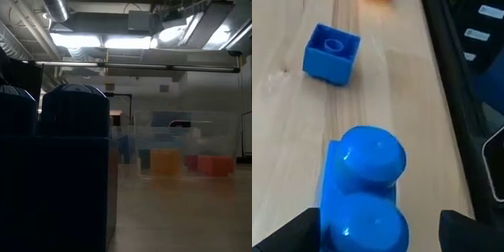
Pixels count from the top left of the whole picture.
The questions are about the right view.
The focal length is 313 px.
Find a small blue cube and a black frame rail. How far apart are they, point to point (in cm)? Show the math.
Small blue cube: at (330, 52), depth ~ 20.6 cm
Black frame rail: at (461, 138), depth ~ 22.2 cm
Gap across the image ~ 10.8 cm
Depth gap = 22.2 - 20.6 = 1.6 cm
Total distance = sqrt(gap across the image**2 + depth gap**2) = sqrt(10.8**2 + 1.6**2) = 10.9 cm
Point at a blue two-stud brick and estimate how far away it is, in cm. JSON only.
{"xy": [361, 220], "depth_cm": 9.9}
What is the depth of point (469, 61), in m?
0.585
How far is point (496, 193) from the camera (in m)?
0.175
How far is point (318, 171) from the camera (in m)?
0.175
